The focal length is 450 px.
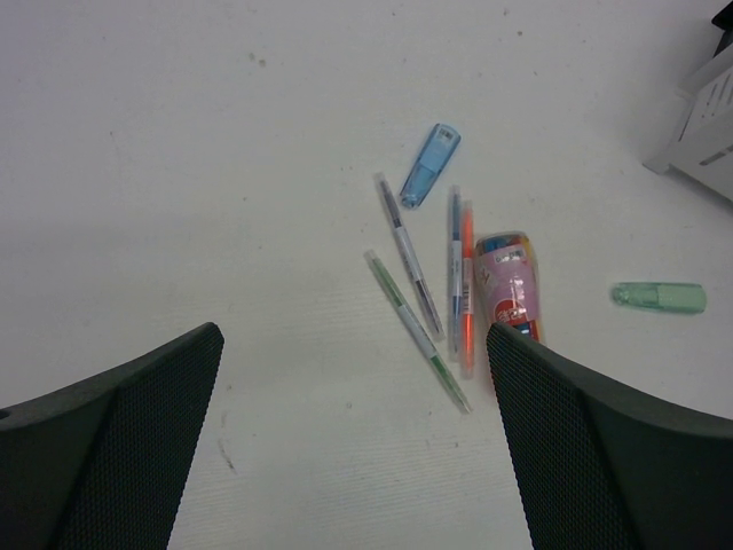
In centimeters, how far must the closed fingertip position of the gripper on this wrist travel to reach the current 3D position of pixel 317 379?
21.2

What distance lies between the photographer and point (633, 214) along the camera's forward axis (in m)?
0.423

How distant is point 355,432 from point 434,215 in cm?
19.3

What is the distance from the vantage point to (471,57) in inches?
17.19

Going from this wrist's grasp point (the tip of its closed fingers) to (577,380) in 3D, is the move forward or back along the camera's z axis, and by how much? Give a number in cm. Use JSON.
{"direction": "back", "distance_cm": 5.4}

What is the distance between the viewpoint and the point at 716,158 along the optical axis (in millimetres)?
389

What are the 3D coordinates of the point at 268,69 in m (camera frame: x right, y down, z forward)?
(-0.096, -0.190, 0.403)

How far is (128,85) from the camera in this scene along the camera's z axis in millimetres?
382

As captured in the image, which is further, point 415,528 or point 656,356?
point 656,356

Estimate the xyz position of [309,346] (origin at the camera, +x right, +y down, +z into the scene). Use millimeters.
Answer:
(-51, 54, 354)

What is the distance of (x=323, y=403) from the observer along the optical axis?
346 millimetres

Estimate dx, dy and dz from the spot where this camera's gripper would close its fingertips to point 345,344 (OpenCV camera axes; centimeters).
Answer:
(-1.5, 2.8, 21.0)

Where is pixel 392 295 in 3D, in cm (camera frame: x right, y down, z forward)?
(1.5, 1.4, 37.1)

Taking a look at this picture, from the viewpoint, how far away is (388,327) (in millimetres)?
366

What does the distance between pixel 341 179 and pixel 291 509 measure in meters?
0.266

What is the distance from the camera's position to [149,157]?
14.57 inches

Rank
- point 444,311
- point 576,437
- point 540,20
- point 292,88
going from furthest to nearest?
1. point 540,20
2. point 292,88
3. point 444,311
4. point 576,437

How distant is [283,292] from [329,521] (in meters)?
0.176

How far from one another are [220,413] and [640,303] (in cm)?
36.7

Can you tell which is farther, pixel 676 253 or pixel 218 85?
pixel 676 253

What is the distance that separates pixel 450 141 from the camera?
39.8 centimetres

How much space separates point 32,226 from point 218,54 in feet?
0.696

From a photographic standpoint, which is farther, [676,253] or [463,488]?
[676,253]

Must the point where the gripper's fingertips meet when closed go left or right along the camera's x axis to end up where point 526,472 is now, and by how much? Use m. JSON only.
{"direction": "right", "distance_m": 0.048}

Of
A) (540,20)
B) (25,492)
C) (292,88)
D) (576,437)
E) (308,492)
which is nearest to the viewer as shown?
(25,492)

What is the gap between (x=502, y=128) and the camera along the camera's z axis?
42.3cm

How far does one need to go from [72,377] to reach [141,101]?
233 millimetres
